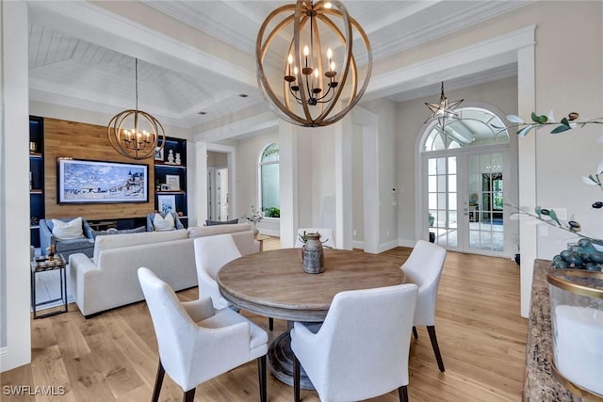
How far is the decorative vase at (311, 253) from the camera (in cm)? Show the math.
Endpoints: (312, 232), (313, 274)
Actual size ~ 28.0 cm
Apparent size = sqrt((313 - 312)**2 + (274 - 232)**2) = 42 px
Focal length ~ 280 px
Distance = focal length * actual size / apparent size = 280 * 28.0 / 42 = 186.7 cm
